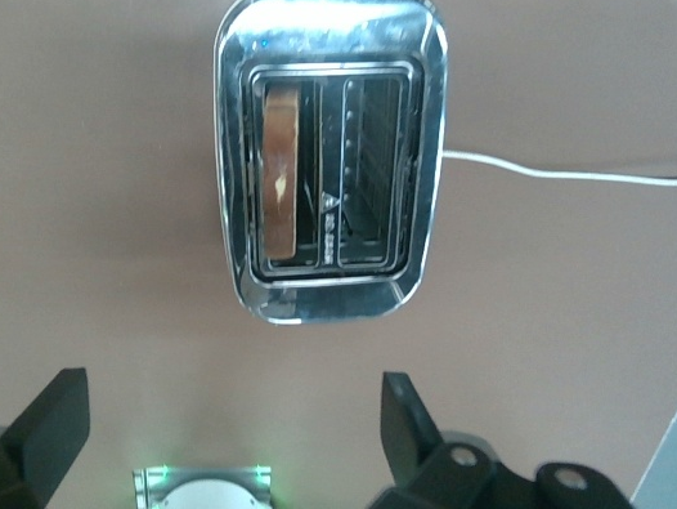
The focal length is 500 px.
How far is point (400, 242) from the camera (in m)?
0.377
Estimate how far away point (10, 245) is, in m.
0.556
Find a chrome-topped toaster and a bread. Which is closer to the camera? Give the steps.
Chrome-topped toaster: at (330, 18), depth ≈ 30.2 cm
Bread: at (278, 173), depth ≈ 33.9 cm
Compare the depths: 30.2 < 33.9
Closer to the camera: chrome-topped toaster
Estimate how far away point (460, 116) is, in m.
0.521
